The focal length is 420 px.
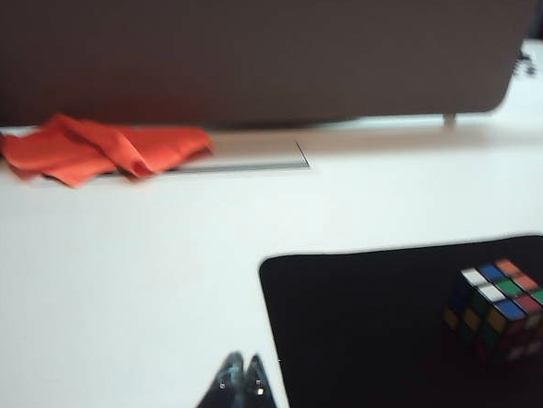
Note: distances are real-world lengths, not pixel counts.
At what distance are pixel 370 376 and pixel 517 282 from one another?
5.78 inches

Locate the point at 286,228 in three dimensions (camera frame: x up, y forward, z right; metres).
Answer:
(-0.030, 0.503, 0.018)

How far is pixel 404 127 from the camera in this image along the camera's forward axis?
30.91 inches

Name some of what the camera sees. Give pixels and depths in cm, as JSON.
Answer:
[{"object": "cube", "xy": [501, 310], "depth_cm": 32.2}]

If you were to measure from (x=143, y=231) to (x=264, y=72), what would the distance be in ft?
1.080

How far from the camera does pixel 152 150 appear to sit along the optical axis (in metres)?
0.624

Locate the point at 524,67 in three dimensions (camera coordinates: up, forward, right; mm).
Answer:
(400, 1207, 738)

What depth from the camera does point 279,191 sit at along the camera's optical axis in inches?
22.66

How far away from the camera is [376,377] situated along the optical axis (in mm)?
335

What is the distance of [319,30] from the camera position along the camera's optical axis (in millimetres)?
645

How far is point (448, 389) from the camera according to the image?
0.327 metres

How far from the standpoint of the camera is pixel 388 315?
1.280 feet

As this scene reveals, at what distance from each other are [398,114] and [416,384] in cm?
54.0

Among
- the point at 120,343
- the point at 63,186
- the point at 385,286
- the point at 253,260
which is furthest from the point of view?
the point at 63,186

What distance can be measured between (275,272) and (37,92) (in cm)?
46.1

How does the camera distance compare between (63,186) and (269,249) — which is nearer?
(269,249)

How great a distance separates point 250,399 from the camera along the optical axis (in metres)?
0.083

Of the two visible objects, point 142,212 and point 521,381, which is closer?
point 521,381
